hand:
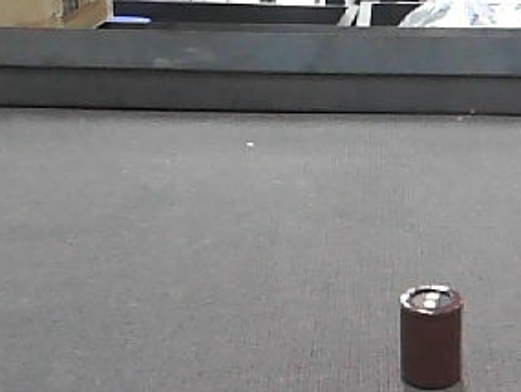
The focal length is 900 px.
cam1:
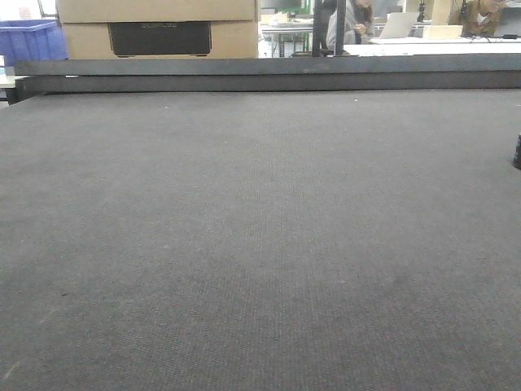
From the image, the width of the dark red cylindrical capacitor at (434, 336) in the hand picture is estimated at 28 mm.
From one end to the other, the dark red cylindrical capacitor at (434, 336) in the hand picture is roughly 48 mm.
